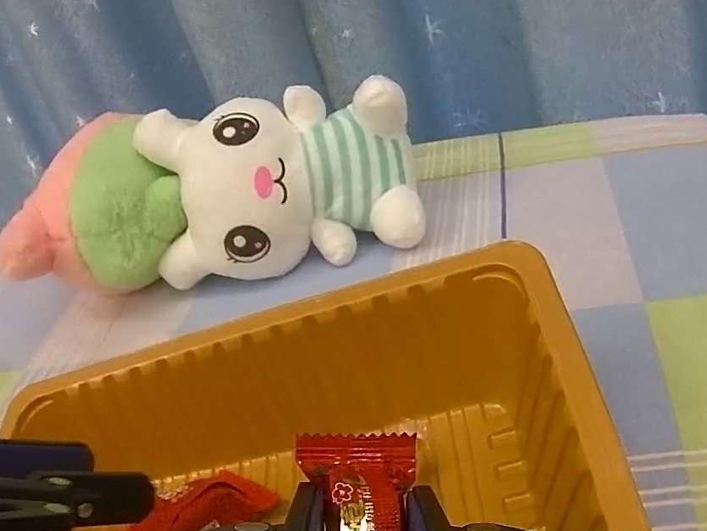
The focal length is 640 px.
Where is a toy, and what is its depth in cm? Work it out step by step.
Location: (273, 183)
Opposite edges: (180, 198), (411, 160)
Size in the image = √((411 - 180)² + (198 - 160)²) = 234 px
True size ≈ 15.5 cm
Distance = focal length · true size / size in the image = 640 · 15.5 / 234 = 42.4 cm
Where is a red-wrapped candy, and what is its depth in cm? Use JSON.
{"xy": [363, 475], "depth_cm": 14.6}
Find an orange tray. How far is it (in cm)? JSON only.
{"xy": [462, 353], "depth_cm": 27.4}
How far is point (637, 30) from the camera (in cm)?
44.7
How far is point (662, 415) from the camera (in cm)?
25.8
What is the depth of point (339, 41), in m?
0.529
